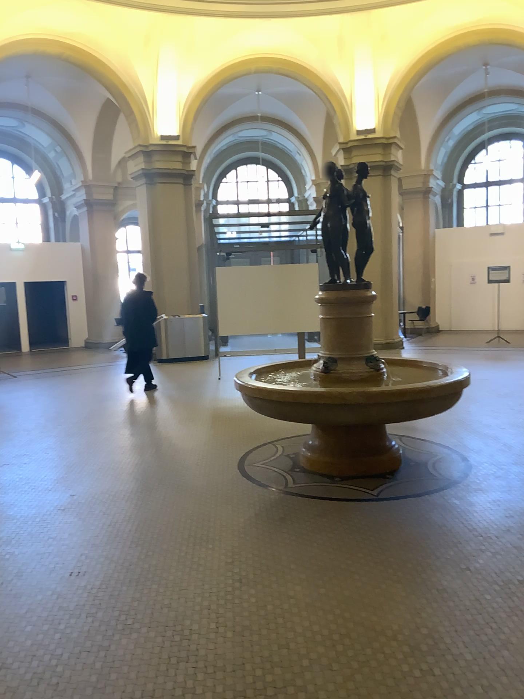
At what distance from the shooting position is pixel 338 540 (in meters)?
3.47

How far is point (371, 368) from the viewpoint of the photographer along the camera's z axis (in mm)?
4777

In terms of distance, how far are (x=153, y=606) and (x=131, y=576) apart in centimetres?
35

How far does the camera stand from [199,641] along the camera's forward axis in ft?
8.31

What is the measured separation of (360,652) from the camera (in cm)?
243

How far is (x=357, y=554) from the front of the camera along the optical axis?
3.29 metres

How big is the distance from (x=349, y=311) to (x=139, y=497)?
7.19 feet

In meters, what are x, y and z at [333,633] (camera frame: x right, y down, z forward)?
(0.32, 1.29, 2.56)

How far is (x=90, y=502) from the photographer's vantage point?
13.8 ft

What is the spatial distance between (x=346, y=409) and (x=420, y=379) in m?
0.71

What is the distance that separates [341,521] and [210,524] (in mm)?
851

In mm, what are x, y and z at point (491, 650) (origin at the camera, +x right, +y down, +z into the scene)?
(960, 1283, 2412)

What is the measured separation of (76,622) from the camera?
2.72m

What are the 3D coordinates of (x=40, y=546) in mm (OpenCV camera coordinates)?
(-1342, 1246, 3531)

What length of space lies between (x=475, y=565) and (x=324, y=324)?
92.6 inches

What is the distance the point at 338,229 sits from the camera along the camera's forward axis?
4.89 metres

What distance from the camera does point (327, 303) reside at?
4.85 metres

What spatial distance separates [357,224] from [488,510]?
2.39 meters
